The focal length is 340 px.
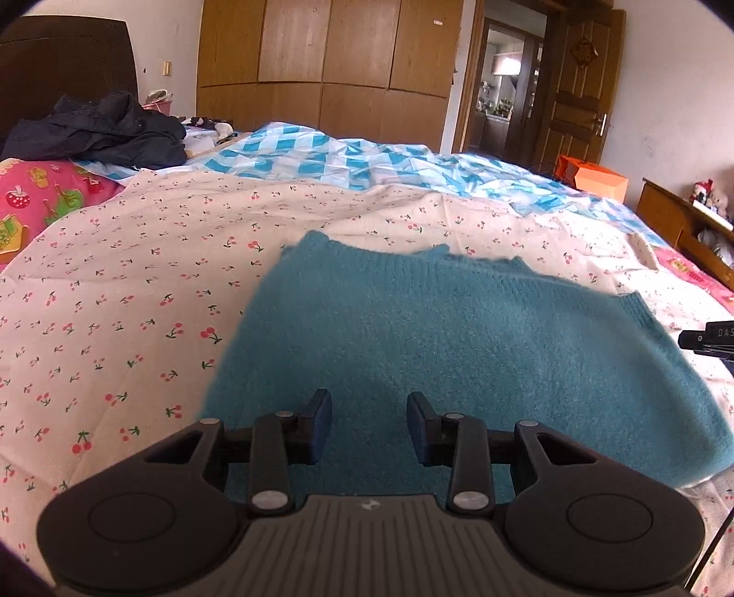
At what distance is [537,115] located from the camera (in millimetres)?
2502

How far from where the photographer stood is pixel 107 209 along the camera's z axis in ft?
1.271

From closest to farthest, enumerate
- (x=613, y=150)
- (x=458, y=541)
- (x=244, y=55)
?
(x=458, y=541)
(x=244, y=55)
(x=613, y=150)

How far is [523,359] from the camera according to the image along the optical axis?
229 mm

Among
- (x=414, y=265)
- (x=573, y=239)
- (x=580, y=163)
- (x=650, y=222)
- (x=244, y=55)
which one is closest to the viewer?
(x=414, y=265)

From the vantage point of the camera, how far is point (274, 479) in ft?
0.220

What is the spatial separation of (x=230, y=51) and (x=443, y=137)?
156.4 centimetres

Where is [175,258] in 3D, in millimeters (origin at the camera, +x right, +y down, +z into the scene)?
(-204, -64, 315)

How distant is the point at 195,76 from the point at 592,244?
237.1 cm

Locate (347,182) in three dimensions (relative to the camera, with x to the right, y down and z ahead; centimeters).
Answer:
(-4.2, -25.5, 60.5)

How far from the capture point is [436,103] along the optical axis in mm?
1912

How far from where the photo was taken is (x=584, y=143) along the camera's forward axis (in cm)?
201.7

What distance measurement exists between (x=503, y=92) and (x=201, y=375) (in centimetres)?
532.7

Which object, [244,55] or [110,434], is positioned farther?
[244,55]

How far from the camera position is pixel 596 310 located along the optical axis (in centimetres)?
29.9

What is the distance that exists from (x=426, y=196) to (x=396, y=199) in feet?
0.189

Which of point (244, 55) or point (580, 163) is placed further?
point (244, 55)

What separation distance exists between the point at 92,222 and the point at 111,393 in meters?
0.354

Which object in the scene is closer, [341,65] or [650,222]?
[650,222]

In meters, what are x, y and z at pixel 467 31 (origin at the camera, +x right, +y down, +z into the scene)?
(0.776, -2.280, 1.922)

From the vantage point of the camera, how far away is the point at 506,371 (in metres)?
0.217

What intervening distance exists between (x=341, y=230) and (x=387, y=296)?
0.179 metres

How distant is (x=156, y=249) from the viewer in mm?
319
